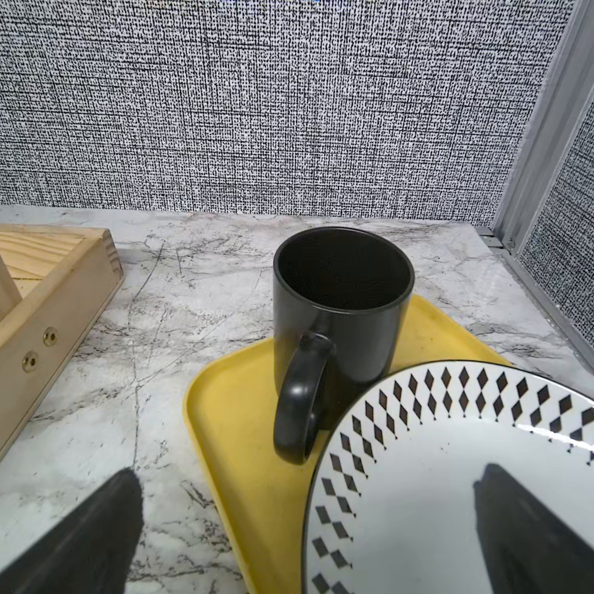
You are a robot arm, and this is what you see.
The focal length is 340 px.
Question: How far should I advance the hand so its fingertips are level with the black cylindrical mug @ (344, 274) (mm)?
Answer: Approximately 154 millimeters

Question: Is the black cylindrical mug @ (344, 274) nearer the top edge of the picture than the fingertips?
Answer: Yes

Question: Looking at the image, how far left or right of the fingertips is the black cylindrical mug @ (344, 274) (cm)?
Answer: Right: 2.3 centimeters

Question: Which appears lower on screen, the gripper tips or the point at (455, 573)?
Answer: The point at (455, 573)

